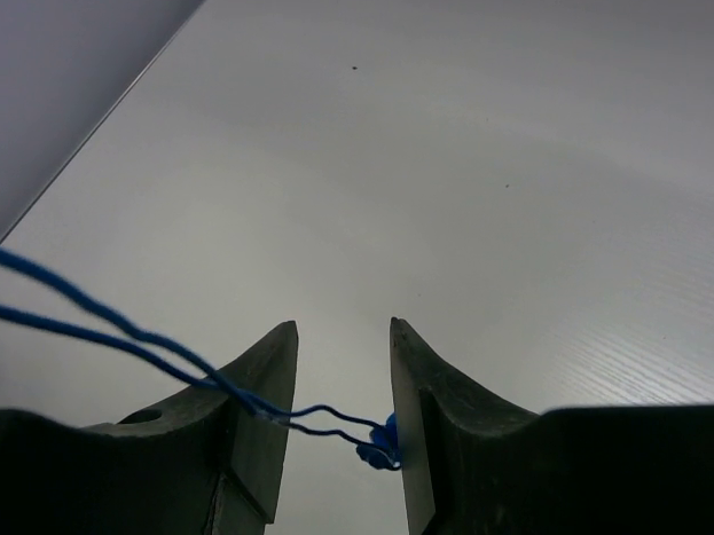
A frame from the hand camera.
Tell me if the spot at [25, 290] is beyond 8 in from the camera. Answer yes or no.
Yes.
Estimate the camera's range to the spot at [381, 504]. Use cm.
28.3
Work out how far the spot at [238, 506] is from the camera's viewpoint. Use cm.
8.0
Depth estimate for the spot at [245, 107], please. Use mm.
482
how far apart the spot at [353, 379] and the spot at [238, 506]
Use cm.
24.6
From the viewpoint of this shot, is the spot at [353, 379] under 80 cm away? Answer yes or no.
Yes.
